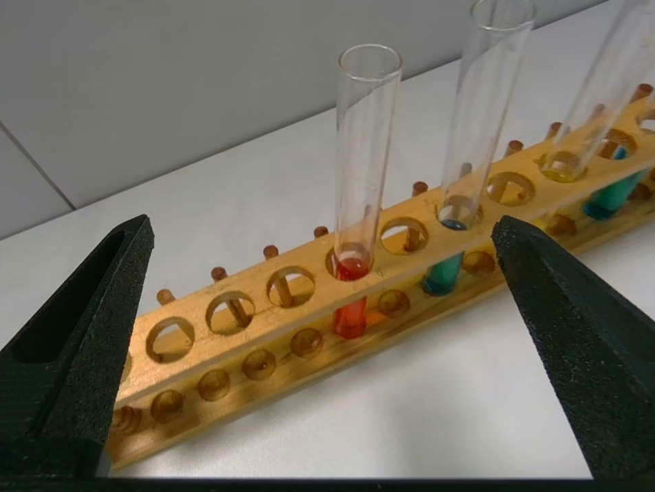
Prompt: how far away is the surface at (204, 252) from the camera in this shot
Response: Estimated at 319 millimetres.

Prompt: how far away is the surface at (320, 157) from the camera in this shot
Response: Estimated at 362 millimetres.

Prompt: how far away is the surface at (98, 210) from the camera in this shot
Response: Estimated at 351 millimetres.

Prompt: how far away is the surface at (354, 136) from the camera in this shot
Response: Estimated at 138 millimetres.

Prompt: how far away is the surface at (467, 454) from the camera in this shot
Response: Estimated at 238 millimetres.

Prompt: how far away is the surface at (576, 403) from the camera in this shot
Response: Estimated at 91 millimetres.

